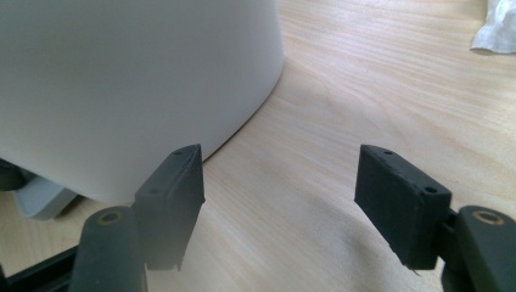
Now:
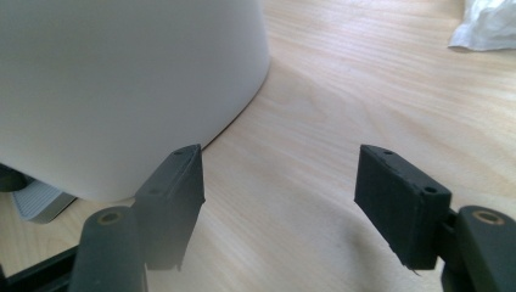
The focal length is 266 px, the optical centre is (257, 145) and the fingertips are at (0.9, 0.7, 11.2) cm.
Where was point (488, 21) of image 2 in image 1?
[513, 22]
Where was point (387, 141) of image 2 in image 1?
[409, 145]
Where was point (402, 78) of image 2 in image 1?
[422, 80]
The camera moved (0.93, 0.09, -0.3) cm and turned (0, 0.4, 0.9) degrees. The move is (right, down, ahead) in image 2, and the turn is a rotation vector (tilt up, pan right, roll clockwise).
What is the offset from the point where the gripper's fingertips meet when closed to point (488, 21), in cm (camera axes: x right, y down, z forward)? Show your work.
In image 1: (513, 22)
Lens distortion: small
With the camera's turn undone = (513, 22) rotated by (0, -0.4, -0.9) degrees = (508, 19)
Disparity in x = 508 - 488 = 20 px
Pixels from centre = 508 - 257 = 251 px
Depth = (focal length * move right - pixels from centre * move ahead) / disparity = (266 * 0.93 - 251 * (-0.3)) / 20 = (247.38 - (-75.3)) / 20 = 322.68 / 20 = 16.1 cm
Right of the camera: about 14.1 cm
Down from the camera: about -7.6 cm
Offset = (right, down, depth) - fingertips = (14.1, -7.6, 16.1) - (0.9, 0.7, 11.2) = (13.2, -8.3, 4.9) cm
Is that point where the fingertips would close? no
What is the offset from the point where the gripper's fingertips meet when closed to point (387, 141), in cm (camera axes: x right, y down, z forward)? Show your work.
In image 1: (409, 145)
Lens distortion: small
With the camera's turn undone = (409, 145) rotated by (0, -0.4, -0.9) degrees = (407, 143)
Disparity in x = 407 - 387 = 20 px
Pixels from centre = 407 - 257 = 150 px
Depth = (focal length * move right - pixels from centre * move ahead) / disparity = (266 * 0.93 - 150 * (-0.3)) / 20 = (247.38 - (-45)) / 20 = 292.38 / 20 = 14.6 cm
Right of the camera = (x - centre x) * depth / focal length = (387 - 257) * 14.6 / 266 = 7.1 cm
Down from the camera = (y - centre y) * depth / focal length = (141 - 145) * 14.6 / 266 = -0.2 cm
Offset = (right, down, depth) - fingertips = (7.1, -0.2, 14.6) - (0.9, 0.7, 11.2) = (6.2, -0.9, 3.4) cm
Is that point where the fingertips would close? no
